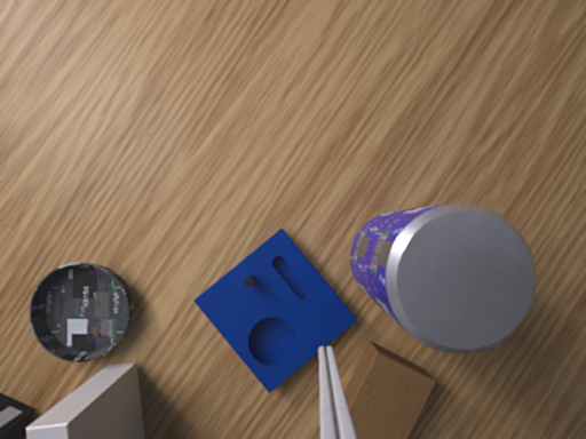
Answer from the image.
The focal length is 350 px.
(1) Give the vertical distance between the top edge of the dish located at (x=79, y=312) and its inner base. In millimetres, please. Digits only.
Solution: 12
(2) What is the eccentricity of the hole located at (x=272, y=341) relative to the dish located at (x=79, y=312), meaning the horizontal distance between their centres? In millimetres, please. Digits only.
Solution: 146
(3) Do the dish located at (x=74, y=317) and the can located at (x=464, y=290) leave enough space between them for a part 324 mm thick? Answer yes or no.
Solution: No
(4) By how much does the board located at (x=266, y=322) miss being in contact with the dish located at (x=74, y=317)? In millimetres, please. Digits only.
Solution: 48
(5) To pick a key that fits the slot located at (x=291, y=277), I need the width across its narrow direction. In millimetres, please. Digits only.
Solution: 10
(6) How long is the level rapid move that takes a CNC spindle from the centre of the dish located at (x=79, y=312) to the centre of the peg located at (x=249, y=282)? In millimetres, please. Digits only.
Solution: 131
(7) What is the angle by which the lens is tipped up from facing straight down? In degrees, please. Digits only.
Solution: 1
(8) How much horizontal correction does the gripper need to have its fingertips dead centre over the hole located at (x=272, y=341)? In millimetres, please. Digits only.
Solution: 45
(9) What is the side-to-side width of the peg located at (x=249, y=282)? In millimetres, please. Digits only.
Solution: 7
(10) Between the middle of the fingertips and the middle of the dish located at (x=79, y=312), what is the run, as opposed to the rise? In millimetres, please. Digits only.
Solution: 173
